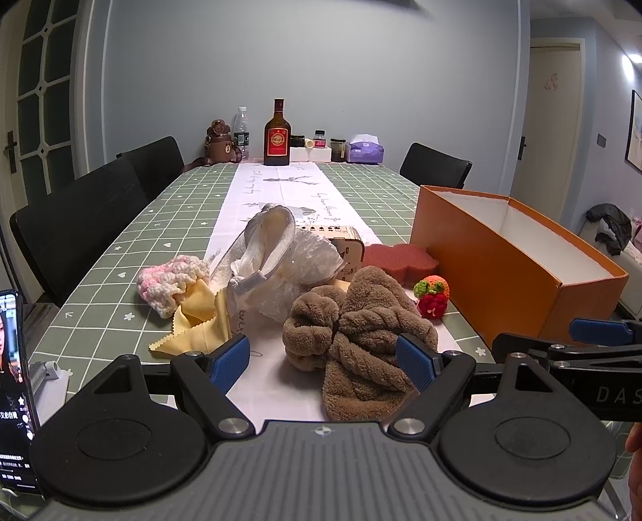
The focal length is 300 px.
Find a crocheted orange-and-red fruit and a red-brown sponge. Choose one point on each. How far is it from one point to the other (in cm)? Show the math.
Crocheted orange-and-red fruit: at (431, 295), depth: about 33.0 cm
Red-brown sponge: at (399, 260), depth: about 39.5 cm
Offset across the image: about 4.7 cm
Depth offset = 39.5 - 33.0 = 6.5 cm
Total distance = sqrt(offset across the image^2 + depth offset^2) = sqrt(4.7^2 + 6.5^2) = 8.0 cm
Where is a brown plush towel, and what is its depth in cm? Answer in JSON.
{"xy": [357, 332], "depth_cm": 23.5}
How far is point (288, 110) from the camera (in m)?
1.107
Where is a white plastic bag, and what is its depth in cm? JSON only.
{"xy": [288, 264], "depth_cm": 28.9}
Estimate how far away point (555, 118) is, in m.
1.816
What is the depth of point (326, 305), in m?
0.250
